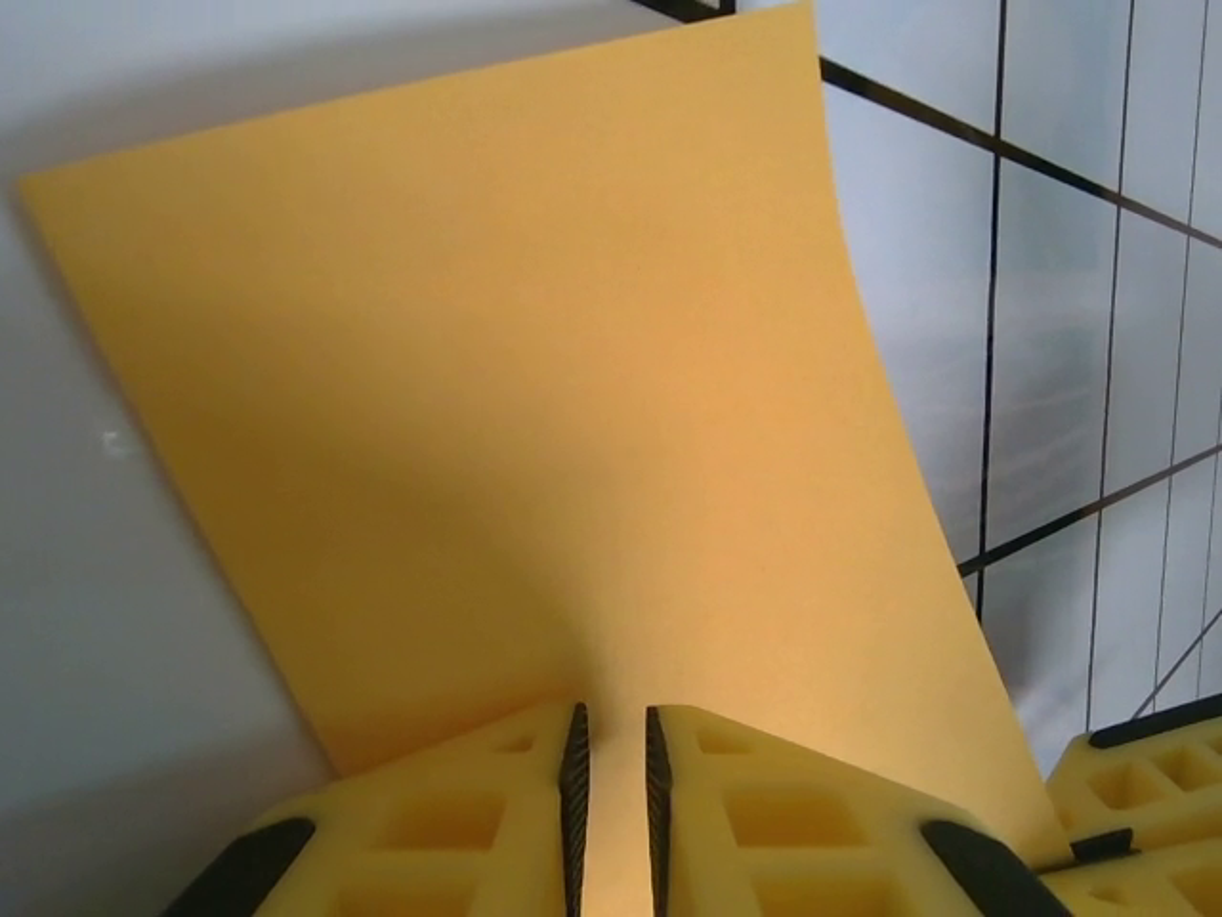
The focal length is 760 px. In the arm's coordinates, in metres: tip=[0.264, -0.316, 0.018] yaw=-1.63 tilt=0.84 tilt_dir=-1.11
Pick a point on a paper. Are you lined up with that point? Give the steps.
Paper: pixel (493, 358)
Spot straight below the gripper: (578, 719)
Offset right in the picture ≈ -0.013 m
Offset up in the picture ≈ 0.046 m
Picture right, in the arm's axes = (cos(yaw), sin(yaw)) = (cos(-1.63), sin(-1.63)) = (-0.059, -0.998)
Picture up, in the arm's axes = (-sin(yaw), cos(yaw)) = (0.998, -0.059)
Move = offset right × picture right + offset up × picture up = -0.013 × (-0.059, -0.998) + 0.046 × (0.998, -0.059) = (0.047, 0.010) m
Goal = tip + move = (0.264, -0.316) + (0.047, 0.010) = (0.311, -0.306) m
Distance to move = √(0.047² + 0.010²) = 0.048 m
Lined up (within 0.02 m)? 0.048 ≥ 0.02, so no
